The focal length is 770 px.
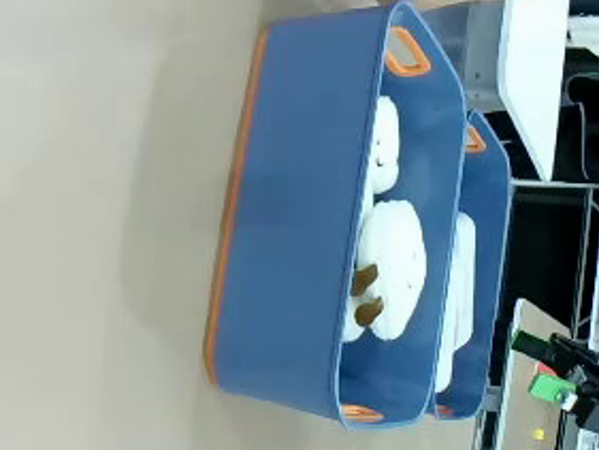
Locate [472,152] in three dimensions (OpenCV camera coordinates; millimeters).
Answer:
(180, -78, 798)

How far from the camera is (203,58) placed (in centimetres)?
46.0

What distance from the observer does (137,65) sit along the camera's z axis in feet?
1.336

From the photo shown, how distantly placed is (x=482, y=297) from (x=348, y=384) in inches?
9.38

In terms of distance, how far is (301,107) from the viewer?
1.586 ft

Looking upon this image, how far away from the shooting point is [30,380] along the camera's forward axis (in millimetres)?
350

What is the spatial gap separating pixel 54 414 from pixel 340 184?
0.206m

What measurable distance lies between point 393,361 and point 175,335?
226mm

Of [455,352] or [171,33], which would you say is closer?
[171,33]

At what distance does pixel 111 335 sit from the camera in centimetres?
40.3

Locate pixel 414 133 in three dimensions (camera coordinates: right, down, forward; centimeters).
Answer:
(9.7, -7.9, 65.5)

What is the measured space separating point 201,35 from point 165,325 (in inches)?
6.79

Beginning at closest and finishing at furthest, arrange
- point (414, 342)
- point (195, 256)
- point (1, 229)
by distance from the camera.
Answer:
1. point (1, 229)
2. point (195, 256)
3. point (414, 342)

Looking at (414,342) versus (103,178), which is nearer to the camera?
(103,178)

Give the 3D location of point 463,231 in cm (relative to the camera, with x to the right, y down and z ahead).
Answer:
(15.4, 0.5, 71.6)

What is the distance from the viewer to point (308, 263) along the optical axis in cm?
45.4

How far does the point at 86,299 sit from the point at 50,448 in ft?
0.253

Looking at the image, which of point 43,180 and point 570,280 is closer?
point 43,180

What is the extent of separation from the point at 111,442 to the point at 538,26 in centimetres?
130.3

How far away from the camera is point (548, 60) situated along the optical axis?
1564 mm

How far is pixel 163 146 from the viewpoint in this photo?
434 mm

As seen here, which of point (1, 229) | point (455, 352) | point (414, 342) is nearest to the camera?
point (1, 229)

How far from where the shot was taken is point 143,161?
41.8 cm
